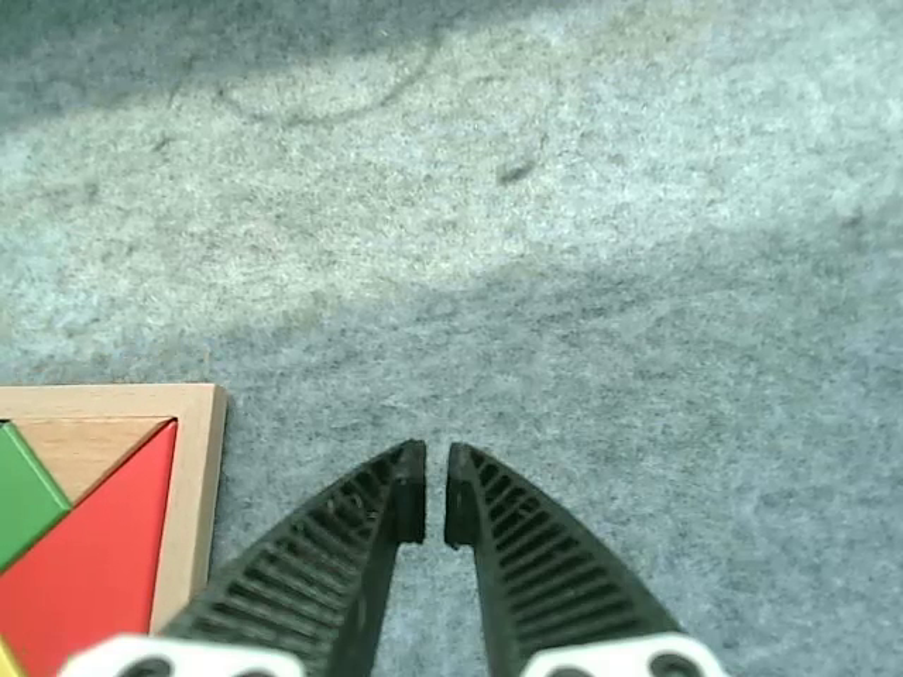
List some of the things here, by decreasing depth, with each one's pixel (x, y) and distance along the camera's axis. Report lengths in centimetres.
1. green block: [31, 502], 17.3 cm
2. wooden tangram tray: [107, 492], 17.3 cm
3. red triangle block: [91, 578], 16.6 cm

